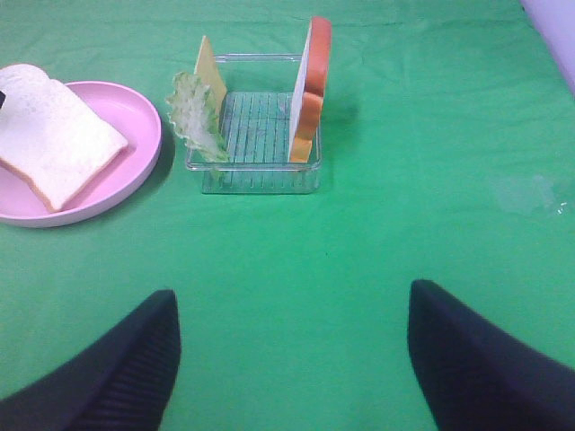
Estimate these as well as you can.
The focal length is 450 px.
Query: If the gripper is at the image centre, which way, right or left, must it move in the image to get away from the lettuce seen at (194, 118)?
(1) left (2) right
Result: (2) right
Query: Suppose the lens faces south horizontally: is the lettuce more to the west or east of the image centre?
(1) east (2) west
Result: (1) east
